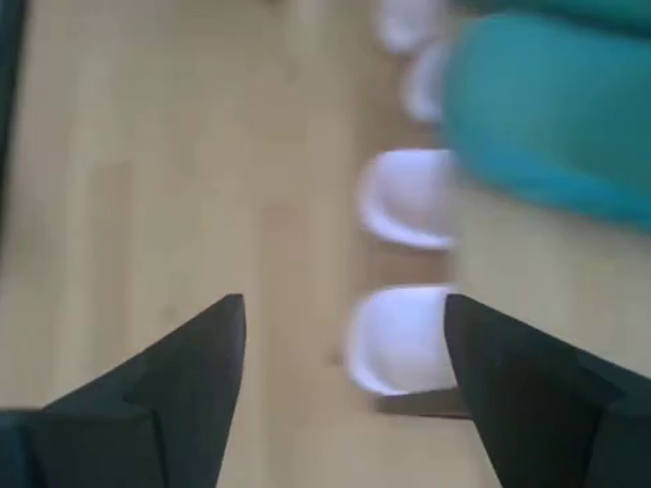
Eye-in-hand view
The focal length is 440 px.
Q1. what is distance of the point at [353, 344] to the camera
In inches, please. Round it. Digits only.
A1. 13

Q2. In three-dimensional space, how far apart are the point at [84, 69] and the point at [4, 256] (inches)? Round it. Digits only.
A2. 7

Q3. In the actual world, the point at [349, 422] is how far from the point at [328, 157] (inches)? Round it. Digits only.
A3. 8

Q4. Say the depth of the point at [84, 69]. In inches, please. Round it. Digits only.
A4. 15

